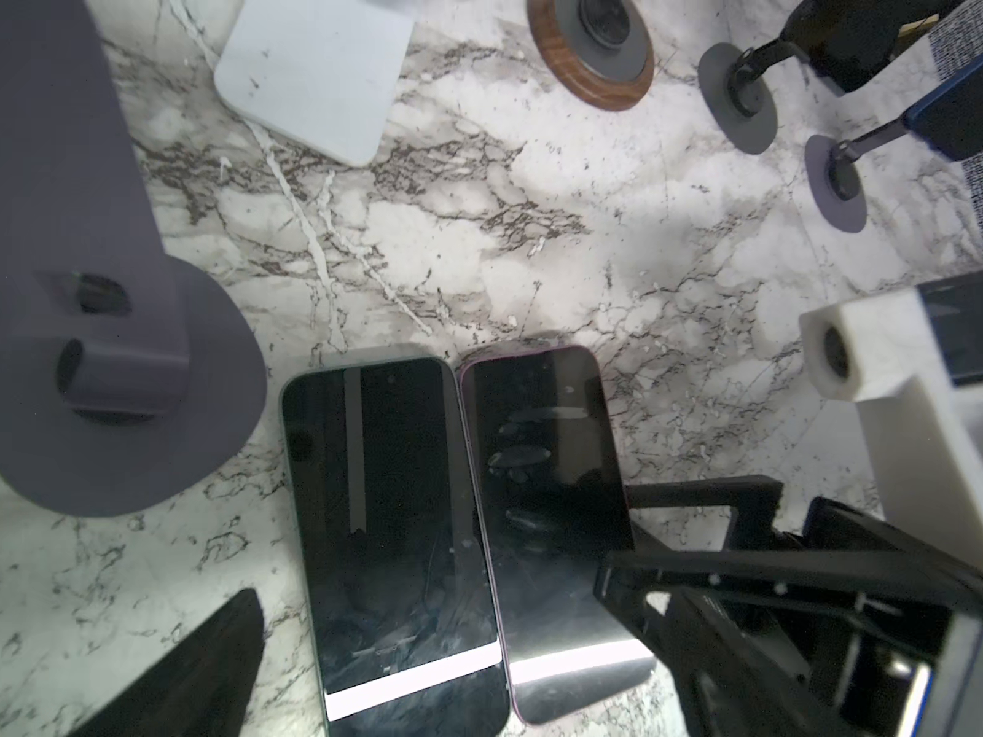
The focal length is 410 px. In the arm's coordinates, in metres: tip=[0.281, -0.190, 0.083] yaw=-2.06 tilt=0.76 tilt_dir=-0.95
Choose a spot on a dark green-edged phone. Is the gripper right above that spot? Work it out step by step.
Dark green-edged phone: at (391, 510)
Spot straight below the gripper: (386, 556)
Offset right in the picture ≈ 0.001 m
Offset up in the picture ≈ 0.015 m
Picture right, in the arm's axes = (cos(yaw), sin(yaw)) = (cos(-2.06), sin(-2.06)) = (-0.470, -0.883)
Picture up, in the arm's axes = (-sin(yaw), cos(yaw)) = (0.883, -0.470)
Move = offset right × picture right + offset up × picture up = 0.001 × (-0.470, -0.883) + 0.015 × (0.883, -0.470) = (0.013, -0.008) m
Target = tip + move = (0.281, -0.190) + (0.013, -0.008) = (0.294, -0.198) m
Distance to move = √(0.013² + (-0.008)²) = 0.015 m
Lined up (within 0.02 m)? 0.015 < 0.02, so yes
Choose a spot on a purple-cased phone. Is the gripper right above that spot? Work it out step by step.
Purple-cased phone: at (550, 510)
Spot straight below the gripper: (386, 556)
Offset right in the picture ≈ 0.075 m
Offset up in the picture ≈ 0.013 m
Picture right, in the arm's axes = (cos(yaw), sin(yaw)) = (cos(-2.06), sin(-2.06)) = (-0.470, -0.883)
Picture up, in the arm's axes = (-sin(yaw), cos(yaw)) = (0.883, -0.470)
Move = offset right × picture right + offset up × picture up = 0.075 × (-0.470, -0.883) + 0.013 × (0.883, -0.470) = (-0.024, -0.072) m
Target = tip + move = (0.281, -0.190) + (-0.024, -0.072) = (0.257, -0.262) m
Distance to move = √((-0.024)² + (-0.072)²) = 0.076 m
Lined up (within 0.02 m)? 0.076 ≥ 0.02, so no
